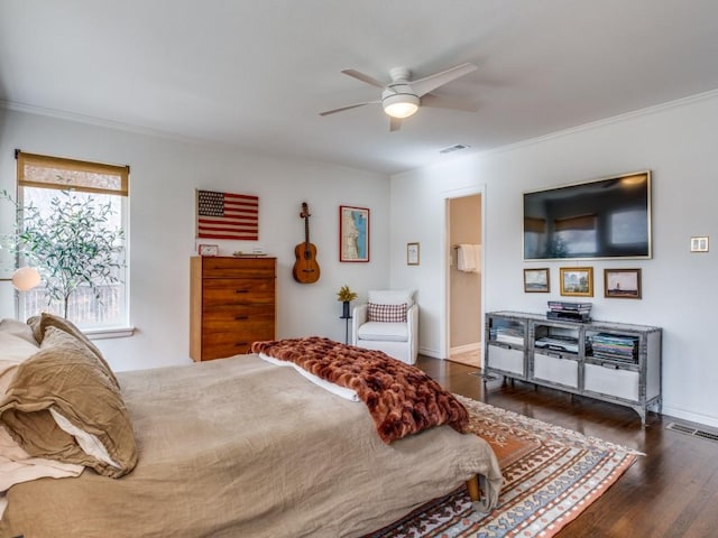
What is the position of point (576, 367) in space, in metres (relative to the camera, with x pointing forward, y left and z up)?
(3.56, -1.91, -0.86)

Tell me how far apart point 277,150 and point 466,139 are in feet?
7.03

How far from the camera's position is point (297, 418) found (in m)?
1.71

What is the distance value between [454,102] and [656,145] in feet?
6.53

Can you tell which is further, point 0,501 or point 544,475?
point 544,475

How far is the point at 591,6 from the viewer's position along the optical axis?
2113mm

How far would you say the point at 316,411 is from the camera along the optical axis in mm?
1783

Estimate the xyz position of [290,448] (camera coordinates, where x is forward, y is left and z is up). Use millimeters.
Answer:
(1542, 263, -686)

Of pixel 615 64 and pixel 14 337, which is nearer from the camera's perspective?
pixel 14 337

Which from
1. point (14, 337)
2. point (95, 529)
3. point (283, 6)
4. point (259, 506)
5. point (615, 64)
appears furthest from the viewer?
point (615, 64)

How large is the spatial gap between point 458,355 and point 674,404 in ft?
8.33

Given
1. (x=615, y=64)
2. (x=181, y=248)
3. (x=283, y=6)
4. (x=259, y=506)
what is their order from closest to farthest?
(x=259, y=506) < (x=283, y=6) < (x=615, y=64) < (x=181, y=248)

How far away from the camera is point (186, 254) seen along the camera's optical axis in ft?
14.1

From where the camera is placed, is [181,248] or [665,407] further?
[181,248]

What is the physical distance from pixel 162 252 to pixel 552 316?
393 centimetres

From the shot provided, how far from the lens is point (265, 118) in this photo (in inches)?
146

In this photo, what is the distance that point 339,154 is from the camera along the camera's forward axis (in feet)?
16.1

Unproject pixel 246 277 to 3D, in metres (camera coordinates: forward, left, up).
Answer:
(4.23, 1.18, -0.09)

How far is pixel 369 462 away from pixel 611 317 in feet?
10.0

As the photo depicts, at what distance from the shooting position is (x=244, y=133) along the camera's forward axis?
13.6ft

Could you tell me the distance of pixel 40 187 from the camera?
3576mm

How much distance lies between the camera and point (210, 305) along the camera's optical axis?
403 cm

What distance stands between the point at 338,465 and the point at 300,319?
3.61m
